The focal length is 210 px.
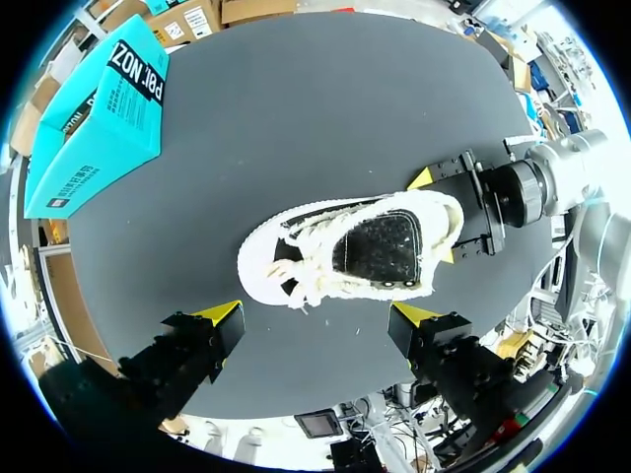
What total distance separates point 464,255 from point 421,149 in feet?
0.51

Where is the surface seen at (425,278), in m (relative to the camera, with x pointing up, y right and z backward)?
(-0.036, 0.083, -0.143)

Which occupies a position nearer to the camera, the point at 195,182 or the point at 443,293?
the point at 195,182

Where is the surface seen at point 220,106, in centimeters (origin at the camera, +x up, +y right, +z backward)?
(17.0, -13.2, -22.4)

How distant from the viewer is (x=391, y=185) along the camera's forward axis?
246mm

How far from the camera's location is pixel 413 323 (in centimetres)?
6.9

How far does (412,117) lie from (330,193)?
17.1 centimetres

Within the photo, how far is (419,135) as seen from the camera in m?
0.25

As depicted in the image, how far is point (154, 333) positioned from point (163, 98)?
378 mm

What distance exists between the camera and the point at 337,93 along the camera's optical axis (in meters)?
0.24

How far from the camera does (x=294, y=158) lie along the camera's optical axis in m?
0.23

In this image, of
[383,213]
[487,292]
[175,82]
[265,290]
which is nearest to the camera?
[383,213]

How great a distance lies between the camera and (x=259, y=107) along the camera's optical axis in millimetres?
229

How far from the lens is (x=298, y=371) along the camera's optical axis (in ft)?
0.81

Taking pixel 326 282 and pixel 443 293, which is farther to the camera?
pixel 443 293

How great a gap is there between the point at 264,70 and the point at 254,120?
91 mm

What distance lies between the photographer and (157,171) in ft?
0.72

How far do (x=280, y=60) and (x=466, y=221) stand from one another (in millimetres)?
370

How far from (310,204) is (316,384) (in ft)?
0.85

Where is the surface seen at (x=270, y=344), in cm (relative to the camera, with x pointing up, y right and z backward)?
(-14.9, -6.2, -24.2)

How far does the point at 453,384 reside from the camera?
0.04 metres

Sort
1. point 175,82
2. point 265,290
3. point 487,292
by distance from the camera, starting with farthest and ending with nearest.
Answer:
point 487,292, point 175,82, point 265,290

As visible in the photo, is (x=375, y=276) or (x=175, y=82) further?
(x=175, y=82)
